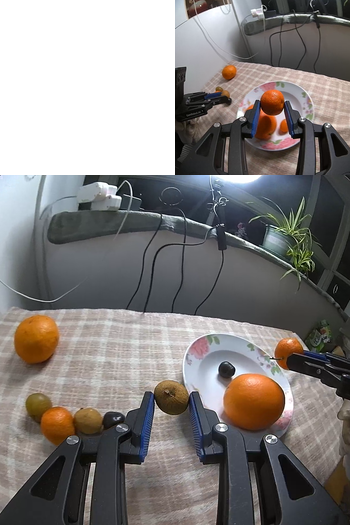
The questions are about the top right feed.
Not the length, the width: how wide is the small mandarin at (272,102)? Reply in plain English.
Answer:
That'd be about 3.2 cm.
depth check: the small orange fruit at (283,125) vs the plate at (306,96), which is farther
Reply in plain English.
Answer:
I think the plate.
